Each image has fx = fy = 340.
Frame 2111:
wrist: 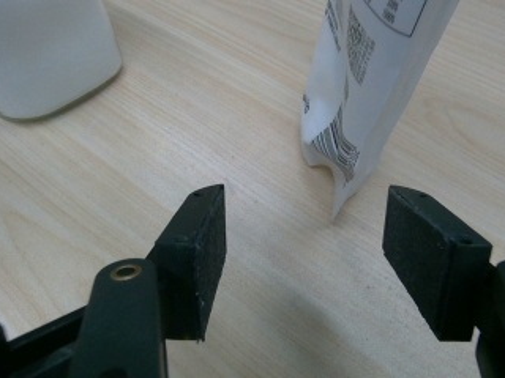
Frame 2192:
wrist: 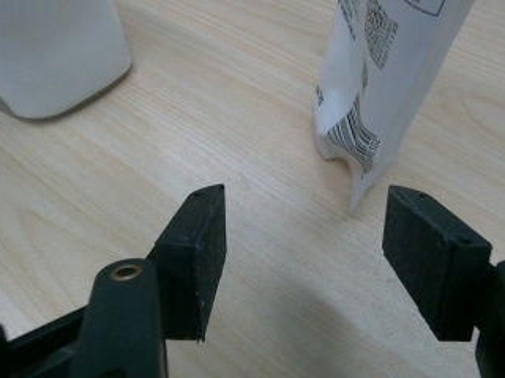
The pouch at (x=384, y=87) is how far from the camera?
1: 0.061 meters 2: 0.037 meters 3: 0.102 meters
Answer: 3: 0.102 meters
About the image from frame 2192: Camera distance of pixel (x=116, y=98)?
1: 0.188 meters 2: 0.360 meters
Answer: 1: 0.188 meters
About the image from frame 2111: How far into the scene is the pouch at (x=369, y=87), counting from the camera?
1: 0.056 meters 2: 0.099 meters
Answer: 2: 0.099 meters
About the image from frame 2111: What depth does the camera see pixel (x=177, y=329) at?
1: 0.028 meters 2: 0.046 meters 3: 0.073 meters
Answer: 3: 0.073 meters
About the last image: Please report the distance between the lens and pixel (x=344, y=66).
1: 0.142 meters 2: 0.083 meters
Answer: 1: 0.142 meters
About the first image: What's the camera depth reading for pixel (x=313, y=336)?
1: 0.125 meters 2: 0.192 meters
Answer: 1: 0.125 meters
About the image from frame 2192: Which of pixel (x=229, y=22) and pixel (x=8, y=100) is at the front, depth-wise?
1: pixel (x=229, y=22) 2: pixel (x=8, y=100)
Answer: 2: pixel (x=8, y=100)
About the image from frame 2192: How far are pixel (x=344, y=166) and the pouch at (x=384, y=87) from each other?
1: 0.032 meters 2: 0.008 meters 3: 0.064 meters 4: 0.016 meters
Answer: 3: 0.064 meters
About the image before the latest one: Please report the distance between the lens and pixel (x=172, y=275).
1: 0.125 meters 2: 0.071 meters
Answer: 2: 0.071 meters
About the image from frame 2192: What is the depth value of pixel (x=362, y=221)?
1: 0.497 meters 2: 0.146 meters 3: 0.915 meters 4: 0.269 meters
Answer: 2: 0.146 meters
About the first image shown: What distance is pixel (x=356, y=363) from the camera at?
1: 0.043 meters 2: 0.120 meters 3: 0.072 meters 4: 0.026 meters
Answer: 2: 0.120 meters
